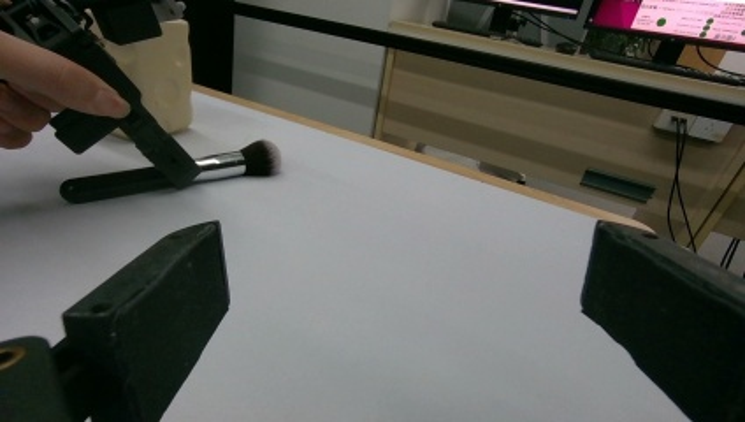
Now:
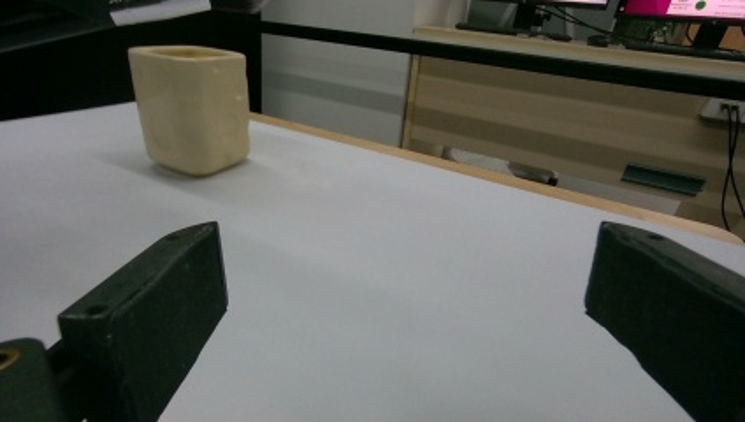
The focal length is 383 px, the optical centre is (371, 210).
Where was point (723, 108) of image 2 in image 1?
[673, 120]
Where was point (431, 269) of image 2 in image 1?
[349, 239]
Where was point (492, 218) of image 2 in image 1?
[424, 199]
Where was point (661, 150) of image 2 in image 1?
[618, 157]
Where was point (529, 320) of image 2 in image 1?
[433, 288]
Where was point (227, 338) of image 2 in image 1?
hidden
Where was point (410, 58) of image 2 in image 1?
[385, 52]
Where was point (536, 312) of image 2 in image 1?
[442, 281]
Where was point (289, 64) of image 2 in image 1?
[262, 48]
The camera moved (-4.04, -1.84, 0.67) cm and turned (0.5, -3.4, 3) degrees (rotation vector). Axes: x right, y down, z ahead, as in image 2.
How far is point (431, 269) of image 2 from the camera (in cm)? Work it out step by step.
In image 1: (349, 239)
Lens distortion: small
Corrected for the turn = (349, 239) rotated by (-0.5, 3.4, -3) degrees = (373, 243)
Shift in x = 373 − 431 = -58 px
Pixels from centre = 373 − 371 = 2 px
Depth = (focal length × move right − pixels from centre × move ahead) ÷ shift = (383 × (-4.04) − 2 × 0.67) ÷ (-58) = (-1547.32 − 1.34) ÷ (-58) = -1548.66 ÷ (-58) = 26.7 cm
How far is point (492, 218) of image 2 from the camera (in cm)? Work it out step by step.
In image 1: (424, 199)
Lens distortion: small
Corrected for the turn = (424, 199) rotated by (-0.5, 3.4, -3) degrees = (447, 199)
Shift in x = 447 − 492 = -45 px
Pixels from centre = 447 − 371 = 76 px
Depth = (focal length × move right − pixels from centre × move ahead) ÷ shift = (383 × (-4.04) − 76 × 0.67) ÷ (-45) = (-1547.32 − 50.92) ÷ (-45) = -1598.24 ÷ (-45) = 35.5 cm
